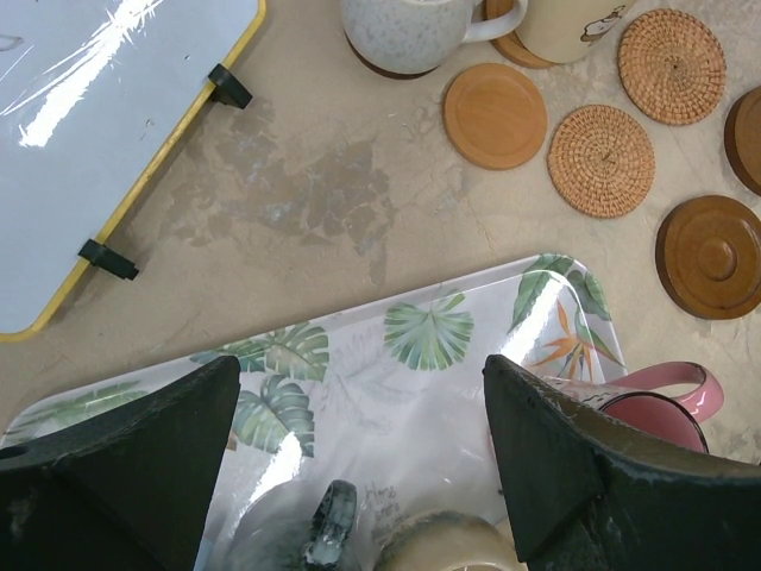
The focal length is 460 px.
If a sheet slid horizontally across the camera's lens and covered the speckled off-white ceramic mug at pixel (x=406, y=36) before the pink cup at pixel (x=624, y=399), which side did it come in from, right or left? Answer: Left
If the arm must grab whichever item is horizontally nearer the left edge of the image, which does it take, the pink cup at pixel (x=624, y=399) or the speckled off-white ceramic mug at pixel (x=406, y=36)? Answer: The speckled off-white ceramic mug
